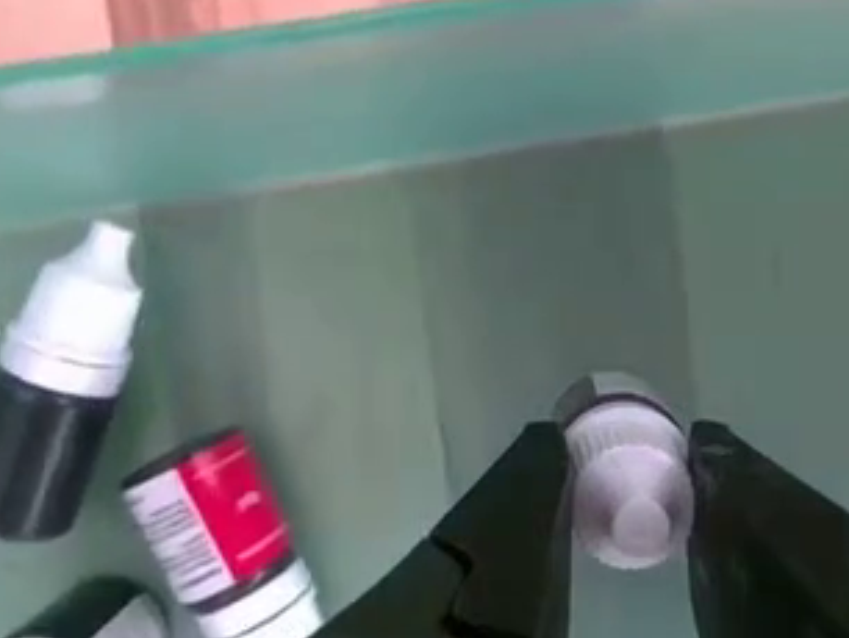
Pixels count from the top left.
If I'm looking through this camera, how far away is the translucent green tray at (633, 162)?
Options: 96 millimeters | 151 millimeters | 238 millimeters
151 millimeters
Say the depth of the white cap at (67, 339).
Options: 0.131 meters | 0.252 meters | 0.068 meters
0.131 meters
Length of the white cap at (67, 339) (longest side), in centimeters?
2.5 centimeters
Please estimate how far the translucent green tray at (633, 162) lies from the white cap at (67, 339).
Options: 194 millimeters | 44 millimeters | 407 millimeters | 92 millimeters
92 millimeters
